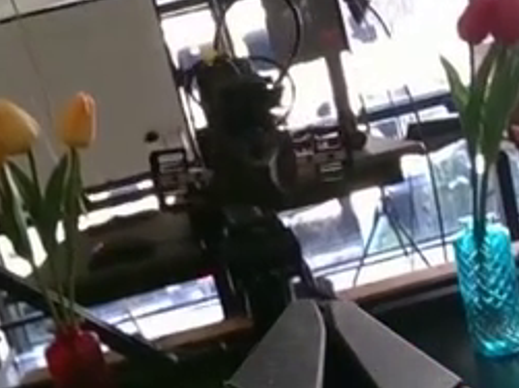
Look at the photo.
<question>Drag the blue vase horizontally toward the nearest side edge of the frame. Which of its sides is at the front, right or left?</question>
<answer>Right.</answer>
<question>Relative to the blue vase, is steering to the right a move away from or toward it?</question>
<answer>Toward.</answer>
